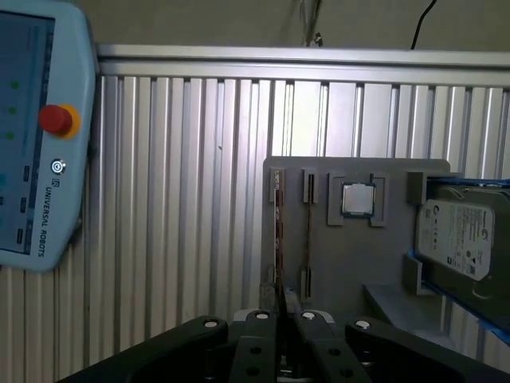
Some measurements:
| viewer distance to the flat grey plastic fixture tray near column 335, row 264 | 0.36 metres |
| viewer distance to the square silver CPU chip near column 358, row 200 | 0.34 metres |
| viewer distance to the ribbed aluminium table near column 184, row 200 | 0.37 metres |
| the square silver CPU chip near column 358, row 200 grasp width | 0.03 metres |
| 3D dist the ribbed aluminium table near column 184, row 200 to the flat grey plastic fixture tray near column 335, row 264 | 0.19 metres |
